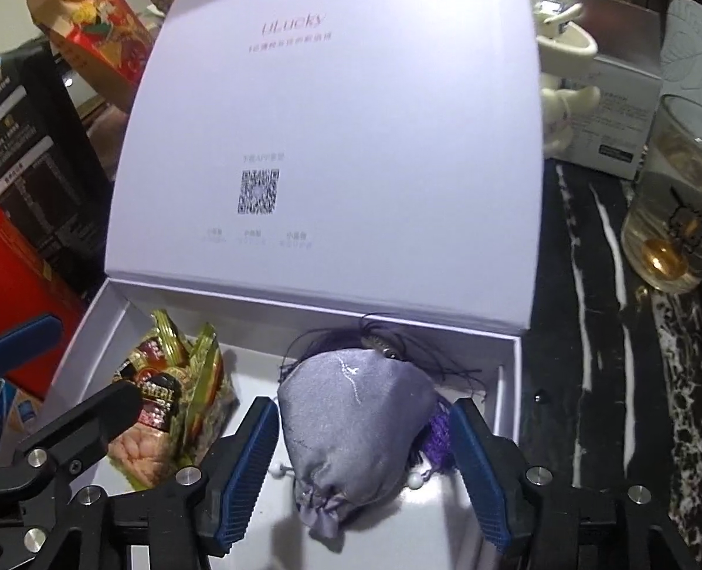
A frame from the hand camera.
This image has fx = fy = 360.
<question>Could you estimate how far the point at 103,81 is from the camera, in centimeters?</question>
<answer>~18.3 cm</answer>
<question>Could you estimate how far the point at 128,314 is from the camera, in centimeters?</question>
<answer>~19.6 cm</answer>
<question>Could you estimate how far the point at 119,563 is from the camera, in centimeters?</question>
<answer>~4.9 cm</answer>
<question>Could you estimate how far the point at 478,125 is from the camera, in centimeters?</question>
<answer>~11.8 cm</answer>
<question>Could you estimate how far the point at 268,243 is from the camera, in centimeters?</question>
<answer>~14.3 cm</answer>
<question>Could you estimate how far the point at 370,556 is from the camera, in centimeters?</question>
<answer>~12.4 cm</answer>
